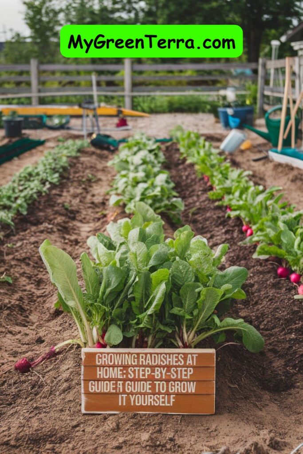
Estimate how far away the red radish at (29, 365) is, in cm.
295.7
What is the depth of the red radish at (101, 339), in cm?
270.3
